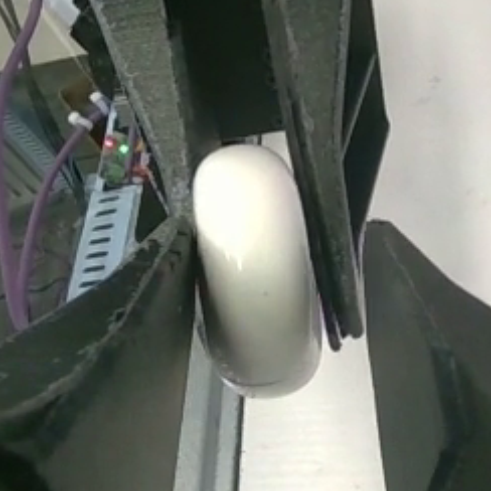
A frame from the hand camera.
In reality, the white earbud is 0.8 in wide.
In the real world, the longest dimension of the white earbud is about 1.9 in.
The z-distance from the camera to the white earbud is 5.7 in.
